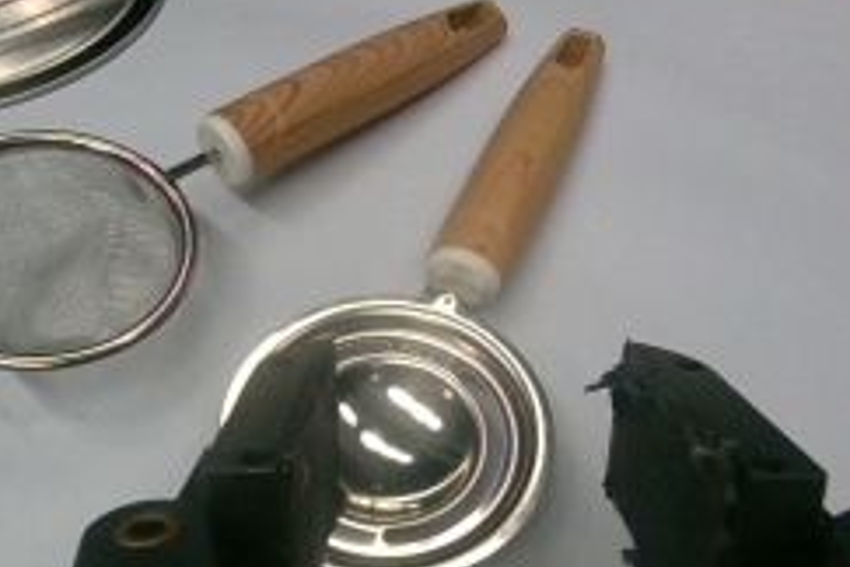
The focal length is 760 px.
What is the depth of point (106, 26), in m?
0.26
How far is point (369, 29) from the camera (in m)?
0.27
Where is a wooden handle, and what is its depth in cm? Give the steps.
Position in the image: (358, 96)
Endpoints: (340, 55), (371, 117)
Apparent span = sqrt((371 - 340)^2 + (117 - 55)^2) = 69 px
Actual span ≈ 2.0 cm
Distance from the camera = focal length * actual span / apparent span = 760 * 2.0 / 69 = 22.0 cm
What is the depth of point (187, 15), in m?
0.27
